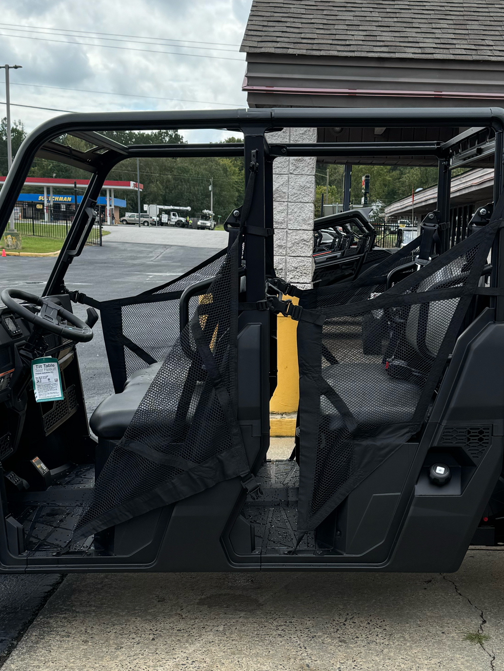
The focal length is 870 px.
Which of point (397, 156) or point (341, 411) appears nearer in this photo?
point (341, 411)

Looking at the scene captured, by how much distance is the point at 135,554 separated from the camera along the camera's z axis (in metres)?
3.51

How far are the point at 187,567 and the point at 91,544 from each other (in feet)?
1.41

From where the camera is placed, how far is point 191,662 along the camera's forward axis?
352 centimetres

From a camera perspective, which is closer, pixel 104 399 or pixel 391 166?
pixel 104 399

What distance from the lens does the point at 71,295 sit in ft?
14.9

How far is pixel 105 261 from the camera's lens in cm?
1722

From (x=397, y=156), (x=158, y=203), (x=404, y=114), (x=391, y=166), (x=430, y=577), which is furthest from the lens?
(x=158, y=203)

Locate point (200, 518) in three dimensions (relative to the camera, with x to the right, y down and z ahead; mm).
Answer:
(-205, 727, 3425)

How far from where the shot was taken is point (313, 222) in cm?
828

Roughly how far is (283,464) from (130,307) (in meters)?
1.01

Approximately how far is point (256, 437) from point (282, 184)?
183 inches

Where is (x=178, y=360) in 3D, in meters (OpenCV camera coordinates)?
(-0.28, 0.10, 3.36)

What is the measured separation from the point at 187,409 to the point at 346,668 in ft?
4.09

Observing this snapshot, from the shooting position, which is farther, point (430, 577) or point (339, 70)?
point (339, 70)

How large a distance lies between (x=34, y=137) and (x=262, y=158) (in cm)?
89

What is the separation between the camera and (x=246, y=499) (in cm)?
351

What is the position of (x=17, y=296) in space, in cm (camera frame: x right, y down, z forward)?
(-99, -16, 378)

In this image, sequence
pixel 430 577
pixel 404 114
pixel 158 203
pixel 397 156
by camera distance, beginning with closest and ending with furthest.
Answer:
pixel 404 114, pixel 430 577, pixel 397 156, pixel 158 203

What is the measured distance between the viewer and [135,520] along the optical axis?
137 inches

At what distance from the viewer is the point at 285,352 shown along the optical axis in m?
5.34

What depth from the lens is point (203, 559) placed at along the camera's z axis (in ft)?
11.4

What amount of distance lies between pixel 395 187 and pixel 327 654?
7560 cm
